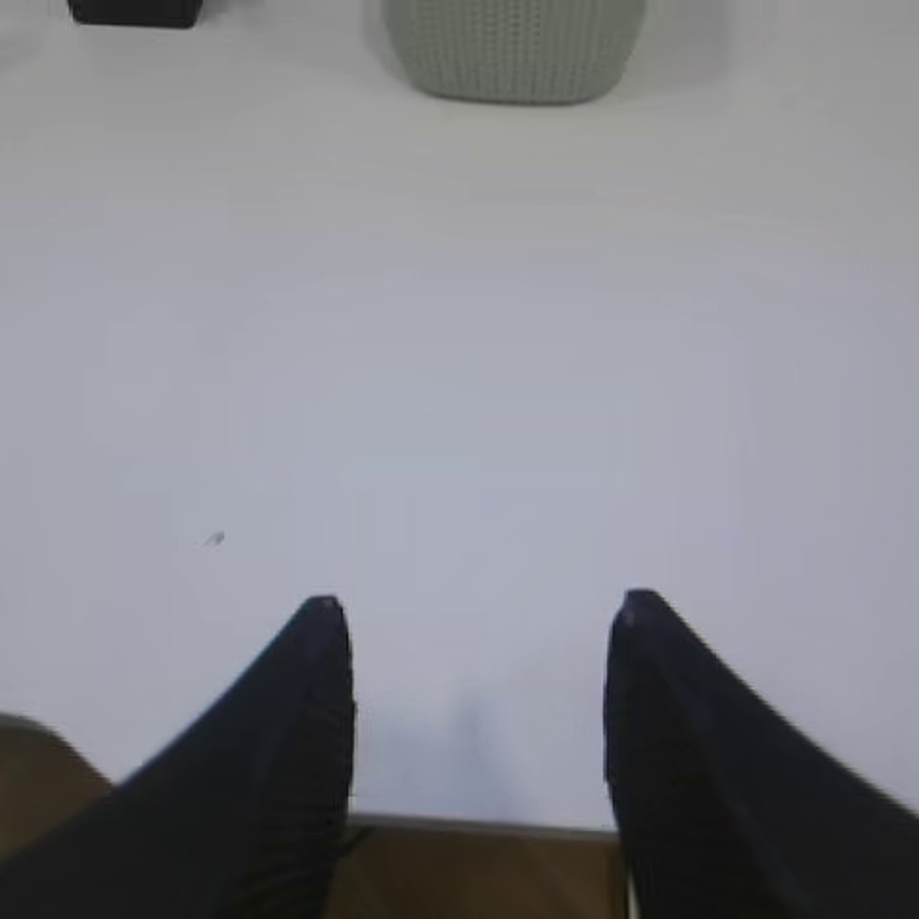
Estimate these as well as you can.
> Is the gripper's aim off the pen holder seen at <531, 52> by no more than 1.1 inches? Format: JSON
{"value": false}
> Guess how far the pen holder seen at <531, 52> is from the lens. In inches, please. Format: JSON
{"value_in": 19.3}
